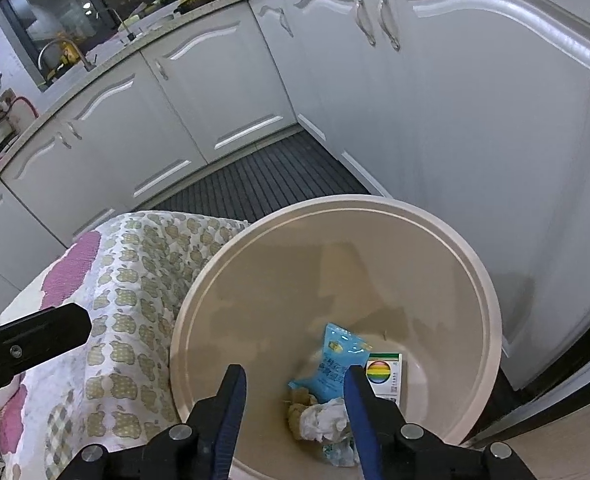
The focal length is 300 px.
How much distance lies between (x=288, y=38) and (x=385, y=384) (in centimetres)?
95.0

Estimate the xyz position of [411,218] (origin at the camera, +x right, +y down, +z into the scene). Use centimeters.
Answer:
(10.2, -2.2, 25.4)

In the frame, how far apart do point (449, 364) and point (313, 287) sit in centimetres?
18.3

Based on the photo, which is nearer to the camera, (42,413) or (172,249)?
(42,413)

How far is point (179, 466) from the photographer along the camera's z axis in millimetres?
55

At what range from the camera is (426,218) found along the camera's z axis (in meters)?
0.241

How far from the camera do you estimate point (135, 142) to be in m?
1.168

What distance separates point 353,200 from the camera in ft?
0.932

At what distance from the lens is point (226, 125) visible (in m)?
1.279

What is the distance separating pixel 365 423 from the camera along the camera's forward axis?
0.078m

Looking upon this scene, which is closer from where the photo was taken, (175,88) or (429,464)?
(429,464)

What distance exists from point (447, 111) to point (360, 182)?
0.618 metres

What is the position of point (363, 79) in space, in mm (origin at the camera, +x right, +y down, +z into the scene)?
(136, -330, 544)

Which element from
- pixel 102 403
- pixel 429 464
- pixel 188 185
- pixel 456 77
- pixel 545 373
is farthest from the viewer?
pixel 188 185

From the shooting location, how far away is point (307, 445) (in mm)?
324

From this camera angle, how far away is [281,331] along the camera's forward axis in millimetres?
373

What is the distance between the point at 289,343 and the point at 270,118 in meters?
1.169

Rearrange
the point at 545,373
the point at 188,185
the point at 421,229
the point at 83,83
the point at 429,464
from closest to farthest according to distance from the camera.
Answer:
the point at 429,464 < the point at 421,229 < the point at 545,373 < the point at 83,83 < the point at 188,185

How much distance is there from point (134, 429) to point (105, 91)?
131.0 centimetres

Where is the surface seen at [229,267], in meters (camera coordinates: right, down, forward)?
(-0.064, 0.027, 0.294)

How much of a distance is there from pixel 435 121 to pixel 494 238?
0.190 metres

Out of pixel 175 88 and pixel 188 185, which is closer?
pixel 175 88

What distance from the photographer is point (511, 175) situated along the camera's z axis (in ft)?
0.945
